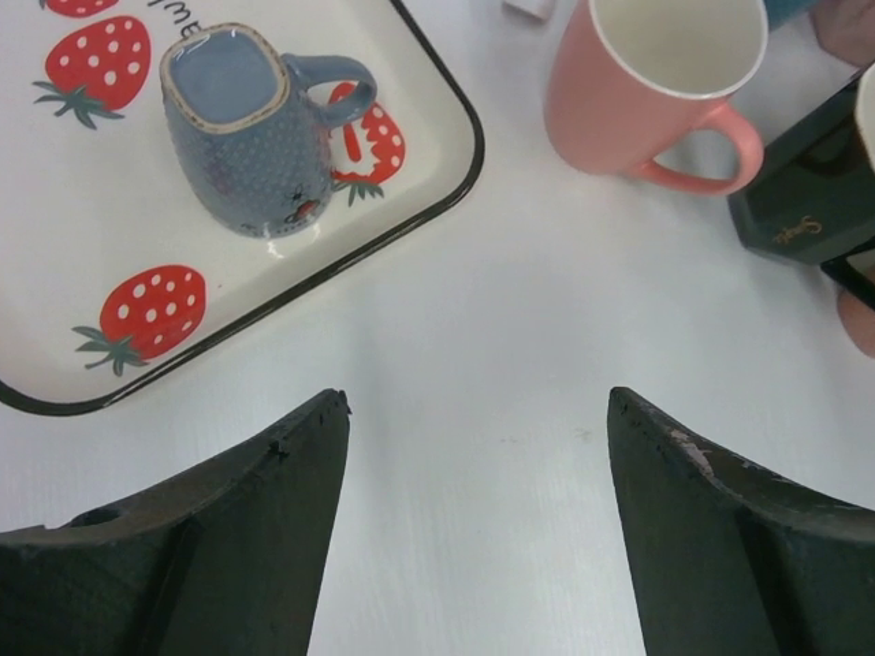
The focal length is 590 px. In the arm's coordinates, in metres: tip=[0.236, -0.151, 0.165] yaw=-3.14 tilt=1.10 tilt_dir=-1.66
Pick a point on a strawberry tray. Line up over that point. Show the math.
Strawberry tray: pixel (85, 279)
Spot straight below the gripper: (429, 429)
Offset right in the picture ≈ -0.166 m
Offset up in the picture ≈ 0.070 m
Picture right, in the arm's axes = (cos(yaw), sin(yaw)) = (cos(-3.14), sin(-3.14)) = (-1.000, -0.002)
Picture up, in the arm's axes = (-sin(yaw), cos(yaw)) = (0.002, -1.000)
Move = offset right × picture right + offset up × picture up = -0.166 × (-1.000, -0.002) + 0.070 × (0.002, -1.000) = (0.166, -0.070) m
Target = tip + move = (0.236, -0.151) + (0.166, -0.070) = (0.402, -0.221) m
Distance to move = √(0.166² + (-0.070)²) = 0.180 m
Lined up to begin with (within 0.02 m)? 0.180 ≥ 0.02, so no
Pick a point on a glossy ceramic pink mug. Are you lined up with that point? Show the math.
Glossy ceramic pink mug: pixel (656, 58)
Spot straight below the gripper: (429, 429)
Offset right in the picture ≈ 0.109 m
Offset up in the picture ≈ 0.185 m
Picture right, in the arm's axes = (cos(yaw), sin(yaw)) = (cos(-3.14), sin(-3.14)) = (-1.000, -0.002)
Picture up, in the arm's axes = (-sin(yaw), cos(yaw)) = (0.002, -1.000)
Move = offset right × picture right + offset up × picture up = 0.109 × (-1.000, -0.002) + 0.185 × (0.002, -1.000) = (-0.109, -0.185) m
Target = tip + move = (0.236, -0.151) + (-0.109, -0.185) = (0.127, -0.336) m
Distance to move = √((-0.109)² + (-0.185)²) = 0.215 m
Lined up (within 0.02 m)? 0.215 ≥ 0.02, so no
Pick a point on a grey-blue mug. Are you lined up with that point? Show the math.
Grey-blue mug: pixel (250, 129)
Spot straight below the gripper: (429, 429)
Offset right in the picture ≈ -0.076 m
Offset up in the picture ≈ 0.107 m
Picture right, in the arm's axes = (cos(yaw), sin(yaw)) = (cos(-3.14), sin(-3.14)) = (-1.000, -0.002)
Picture up, in the arm's axes = (-sin(yaw), cos(yaw)) = (0.002, -1.000)
Move = offset right × picture right + offset up × picture up = -0.076 × (-1.000, -0.002) + 0.107 × (0.002, -1.000) = (0.076, -0.107) m
Target = tip + move = (0.236, -0.151) + (0.076, -0.107) = (0.312, -0.258) m
Distance to move = √(0.076² + (-0.107)²) = 0.131 m
Lined up (within 0.02 m)? 0.131 ≥ 0.02, so no
